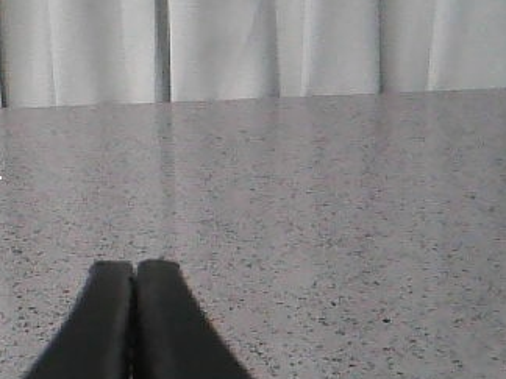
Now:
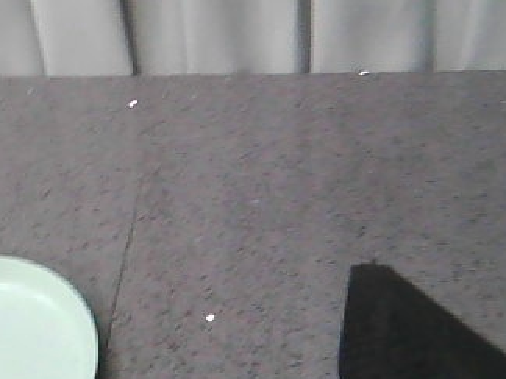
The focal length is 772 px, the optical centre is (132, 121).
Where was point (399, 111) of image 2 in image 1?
[247, 114]
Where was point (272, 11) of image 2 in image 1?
[132, 45]
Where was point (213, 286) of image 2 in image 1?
[64, 214]
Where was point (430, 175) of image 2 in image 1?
[274, 144]
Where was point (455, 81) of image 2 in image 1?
[297, 99]
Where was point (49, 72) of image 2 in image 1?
out of view
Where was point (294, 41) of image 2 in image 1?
[153, 74]
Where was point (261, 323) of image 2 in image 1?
[109, 230]
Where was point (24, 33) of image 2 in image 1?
out of view
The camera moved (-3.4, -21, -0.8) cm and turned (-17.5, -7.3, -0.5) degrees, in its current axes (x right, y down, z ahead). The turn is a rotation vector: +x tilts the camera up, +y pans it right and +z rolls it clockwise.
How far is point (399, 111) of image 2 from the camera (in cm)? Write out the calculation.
Same point in image 1: (247, 114)
Lens distortion: small
With the camera's turn undone = (247, 114) rotated by (17.5, 7.3, 0.5) degrees = (361, -133)
Disparity in y = -133 - 111 = -244 px
Pixels from centre = -133 - 121 = -254 px
Depth = (focal length * move down - pixels from centre * move ahead) / disparity = (772 * (-21) - (-254) * (-0.8)) / (-244) = (-16212 - 203.2) / (-244) = -16415.2 / (-244) = 67.3 cm
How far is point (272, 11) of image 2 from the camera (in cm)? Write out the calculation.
Same point in image 1: (132, 45)
Lens distortion: small
With the camera's turn undone = (132, 45) rotated by (17.5, 7.3, 0.5) degrees = (238, -210)
Disparity in y = -210 - 11 = -221 px
Pixels from centre = -210 - 121 = -331 px
Depth = (focal length * move down - pixels from centre * move ahead) / disparity = (772 * (-21) - (-331) * (-0.8)) / (-221) = (-16212 - 264.8) / (-221) = -16476.8 / (-221) = 74.6 cm
